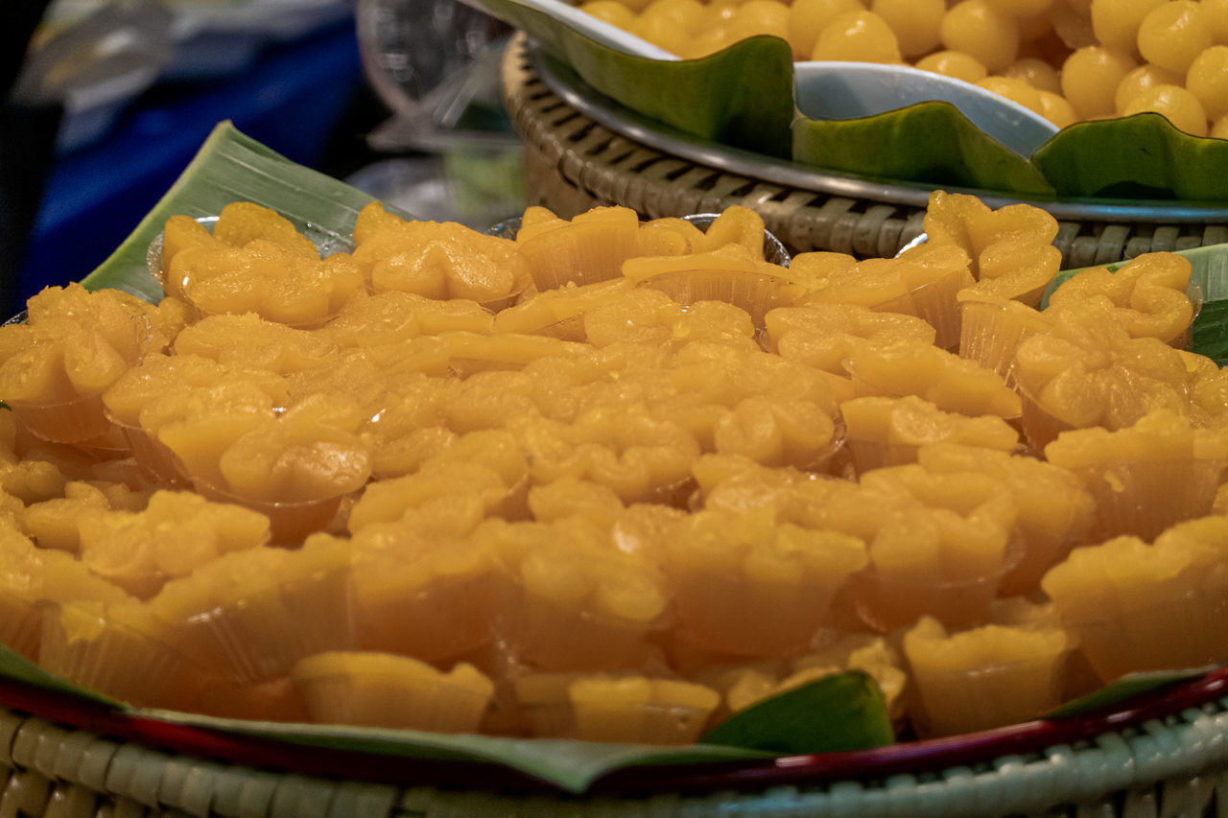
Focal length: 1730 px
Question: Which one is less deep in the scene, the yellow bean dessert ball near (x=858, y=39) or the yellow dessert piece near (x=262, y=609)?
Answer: the yellow dessert piece

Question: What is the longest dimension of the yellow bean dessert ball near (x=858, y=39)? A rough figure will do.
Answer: approximately 1 inch

